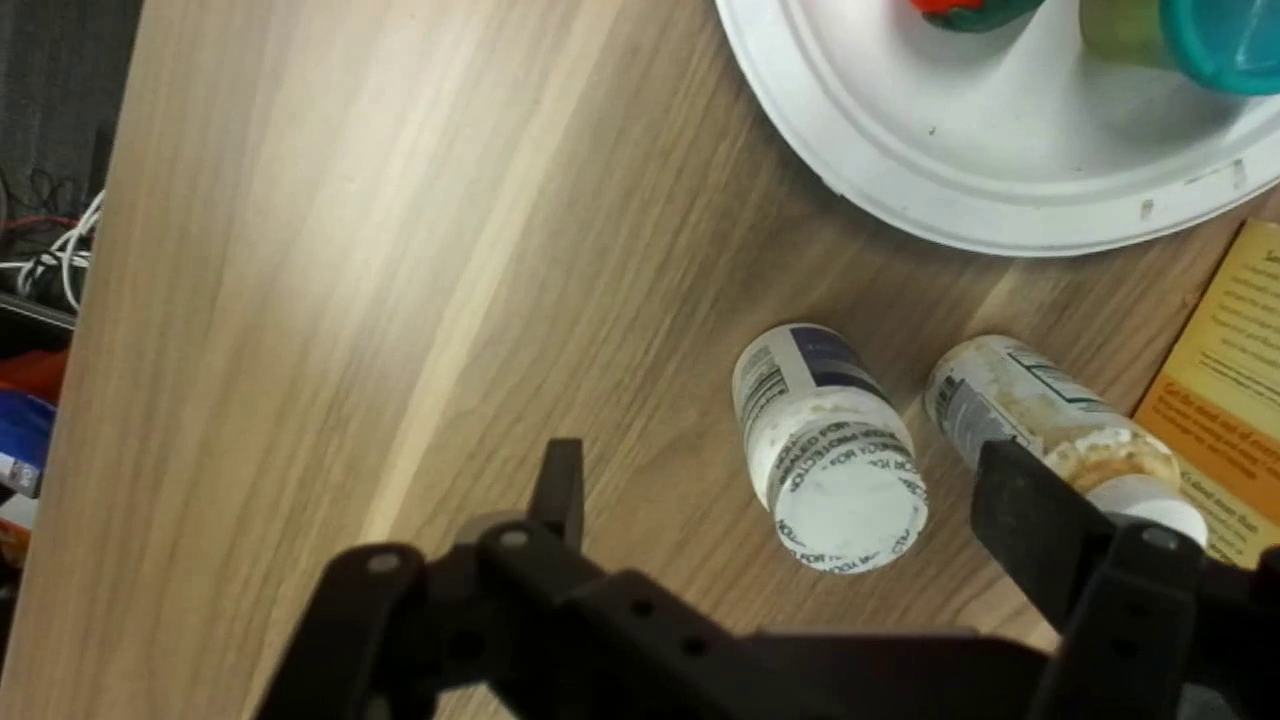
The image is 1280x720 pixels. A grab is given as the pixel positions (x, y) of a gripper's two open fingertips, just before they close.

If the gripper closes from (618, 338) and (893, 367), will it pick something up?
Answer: No

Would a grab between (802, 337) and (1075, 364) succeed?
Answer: No

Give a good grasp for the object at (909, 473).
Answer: [[718, 489], [937, 406]]

